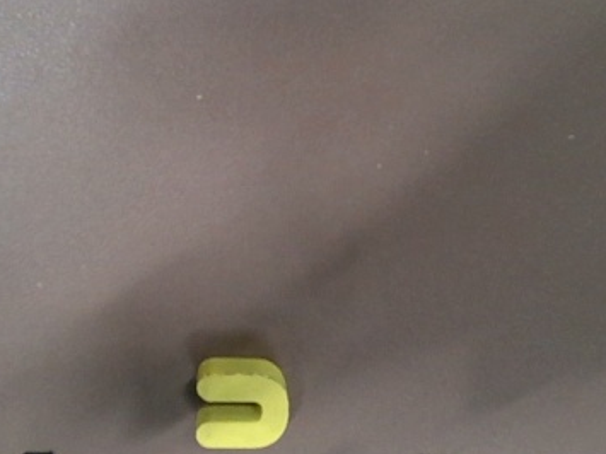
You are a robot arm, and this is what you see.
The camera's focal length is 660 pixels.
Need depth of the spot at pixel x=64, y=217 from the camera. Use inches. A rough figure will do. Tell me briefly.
The spot at pixel x=64, y=217 sits 6 in from the camera.

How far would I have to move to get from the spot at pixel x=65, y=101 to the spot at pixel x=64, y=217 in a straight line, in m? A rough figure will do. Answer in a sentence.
The direct distance between the spot at pixel x=65, y=101 and the spot at pixel x=64, y=217 works out to 0.03 m.

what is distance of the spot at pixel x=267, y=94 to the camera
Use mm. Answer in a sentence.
The camera sees the spot at pixel x=267, y=94 at a depth of 155 mm.

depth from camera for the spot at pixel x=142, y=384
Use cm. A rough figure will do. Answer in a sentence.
Relative to the camera, the spot at pixel x=142, y=384 sits at a depth of 18 cm.

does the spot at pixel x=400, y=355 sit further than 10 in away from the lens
No

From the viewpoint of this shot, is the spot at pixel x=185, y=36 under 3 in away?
No

